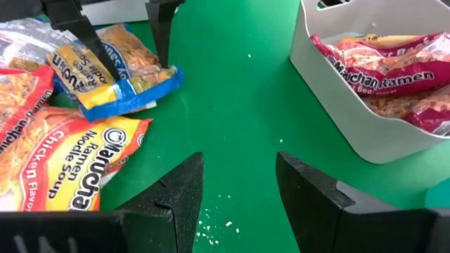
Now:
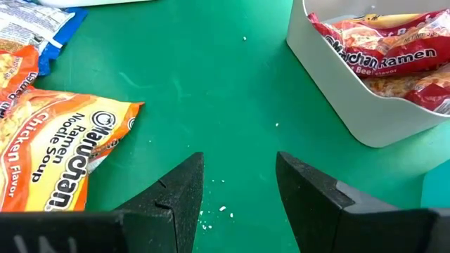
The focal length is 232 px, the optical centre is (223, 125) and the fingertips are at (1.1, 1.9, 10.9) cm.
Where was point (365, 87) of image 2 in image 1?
[366, 107]
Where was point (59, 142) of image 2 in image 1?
[74, 159]
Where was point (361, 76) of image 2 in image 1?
[362, 95]
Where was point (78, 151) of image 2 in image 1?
[91, 168]
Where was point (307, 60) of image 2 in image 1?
[310, 77]
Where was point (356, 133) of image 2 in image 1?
[358, 150]
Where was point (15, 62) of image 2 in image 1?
[32, 81]
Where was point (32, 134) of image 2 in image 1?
[49, 152]
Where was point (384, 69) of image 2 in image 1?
[385, 90]
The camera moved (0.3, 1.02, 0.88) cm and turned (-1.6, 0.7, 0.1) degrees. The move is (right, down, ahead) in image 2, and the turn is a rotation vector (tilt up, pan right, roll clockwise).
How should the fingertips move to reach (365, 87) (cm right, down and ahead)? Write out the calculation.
In image 1: (366, 107)
Lens distortion: small
Corrected for the turn = (366, 107) rotated by (1.6, -0.7, -0.1) degrees = (362, 100)
Disparity in y = 100 − 87 = 13 px
Pixels from centre = 100 − 125 = -25 px
Depth = (focal length × move down − pixels from centre × move ahead) / disparity = (232 × 1.02 − (-25) × 0.88) / 13 = (236.64 − (-22)) / 13 = 258.64 / 13 = 19.9 cm
Right of the camera = (x − centre x) × depth / focal length = (365 − 223) × 19.9 / 232 = 12.2 cm
Down from the camera = (y − centre y) × depth / focal length = (87 − 125) × 19.9 / 232 = -3.3 cm
From the fingertips = (right, down, depth) − fingertips = (12.2, -3.3, 19.9) − (1.1, 1.9, 10.9) = (11.1, -5.2, 9.0) cm
Between the fingers? no
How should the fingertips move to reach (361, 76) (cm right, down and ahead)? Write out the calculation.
In image 1: (362, 95)
Lens distortion: small
Corrected for the turn = (362, 95) rotated by (1.6, -0.7, -0.1) degrees = (359, 88)
Disparity in y = 88 − 76 = 12 px
Pixels from centre = 88 − 125 = -37 px
Depth = (focal length × move down − pixels from centre × move ahead) / disparity = (232 × 1.02 − (-37) × 0.88) / 12 = (236.64 − (-32.56)) / 12 = 269.2 / 12 = 22.4 cm
Right of the camera ≈ 13.5 cm
Down from the camera ≈ -4.8 cm
From the fingertips = (right, down, depth) − fingertips = (13.5, -4.8, 22.4) − (1.1, 1.9, 10.9) = (12.4, -6.7, 11.5) cm
Between the fingers? no
